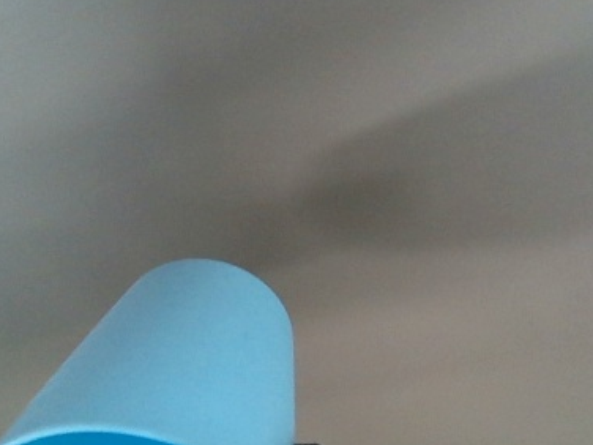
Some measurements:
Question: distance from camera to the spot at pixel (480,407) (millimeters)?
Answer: 316mm.

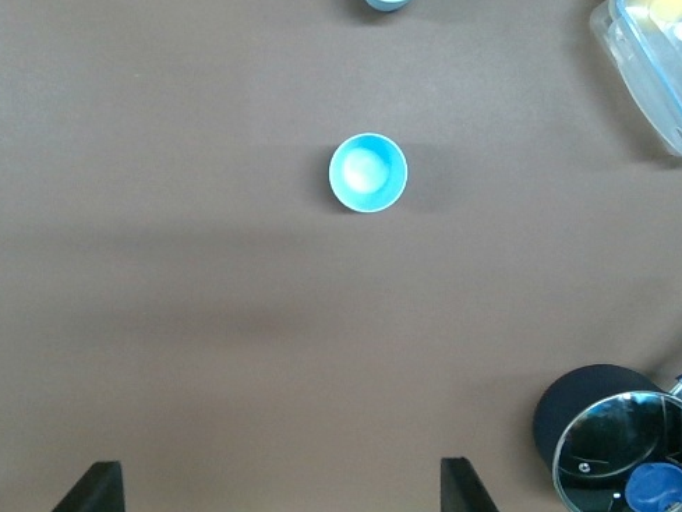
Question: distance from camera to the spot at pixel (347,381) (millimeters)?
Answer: 668mm.

